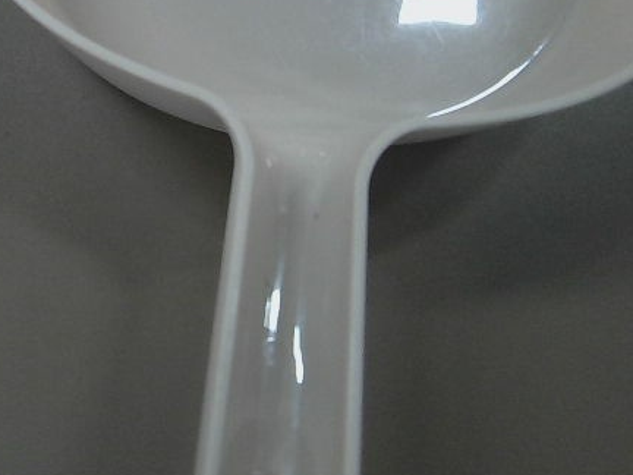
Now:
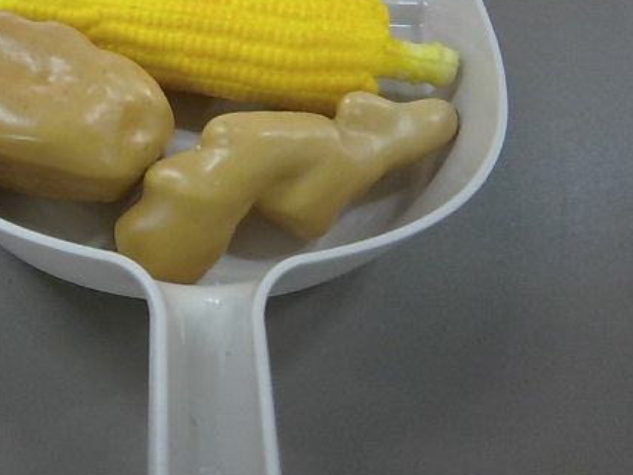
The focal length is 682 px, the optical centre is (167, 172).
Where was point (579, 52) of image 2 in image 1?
out of view
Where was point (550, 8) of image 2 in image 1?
out of view
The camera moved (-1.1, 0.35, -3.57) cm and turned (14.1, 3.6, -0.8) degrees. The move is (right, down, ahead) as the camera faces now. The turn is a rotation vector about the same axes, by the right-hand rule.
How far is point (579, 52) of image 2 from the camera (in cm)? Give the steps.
Match in image 1: out of view, so can't triangulate
Depth ≈ 30.1 cm
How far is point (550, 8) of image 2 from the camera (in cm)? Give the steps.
Match in image 1: out of view, so can't triangulate
Depth ≈ 31.1 cm
